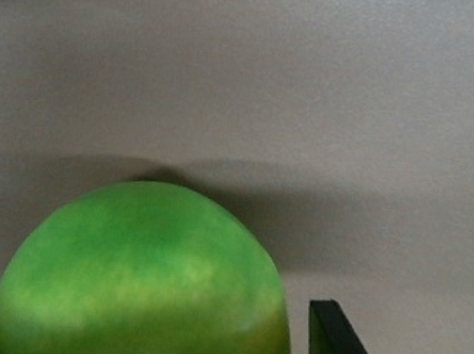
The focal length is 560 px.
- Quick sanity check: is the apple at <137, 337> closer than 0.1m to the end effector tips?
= yes
